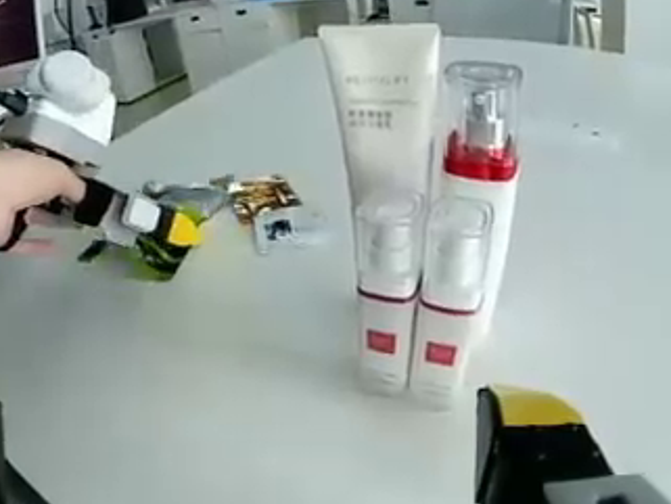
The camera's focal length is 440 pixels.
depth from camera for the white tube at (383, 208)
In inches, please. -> 7.4
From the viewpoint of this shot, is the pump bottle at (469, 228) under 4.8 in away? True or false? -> False.
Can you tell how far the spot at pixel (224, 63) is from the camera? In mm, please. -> 2671
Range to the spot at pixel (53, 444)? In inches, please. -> 8.5
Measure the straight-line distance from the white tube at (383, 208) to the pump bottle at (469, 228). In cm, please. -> 3.9
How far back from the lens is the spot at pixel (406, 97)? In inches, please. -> 7.9
